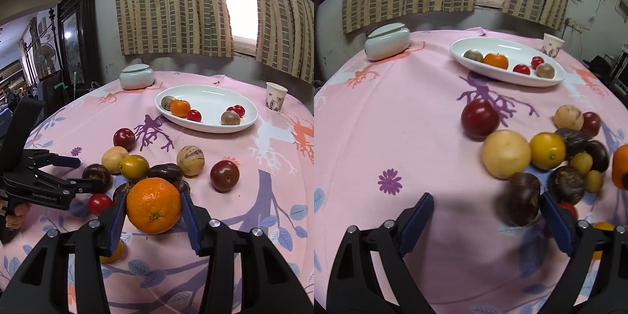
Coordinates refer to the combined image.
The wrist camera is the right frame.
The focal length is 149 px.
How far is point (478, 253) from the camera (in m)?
0.097
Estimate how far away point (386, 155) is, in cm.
12.9
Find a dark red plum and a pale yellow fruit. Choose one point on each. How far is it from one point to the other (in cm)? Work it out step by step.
Dark red plum: pixel (480, 118), depth: about 13.8 cm
Pale yellow fruit: pixel (505, 153), depth: about 12.1 cm
Difference across the image: about 3.9 cm
Depth difference = 13.8 - 12.1 = 1.7 cm
Straight-line distance = sqrt(difference across the image^2 + depth difference^2) = sqrt(3.9^2 + 1.7^2) = 4.3 cm
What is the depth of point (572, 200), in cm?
11.6
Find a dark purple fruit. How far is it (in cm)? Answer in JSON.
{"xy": [521, 200], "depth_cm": 9.7}
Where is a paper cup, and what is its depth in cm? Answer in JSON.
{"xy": [553, 44], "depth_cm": 33.9}
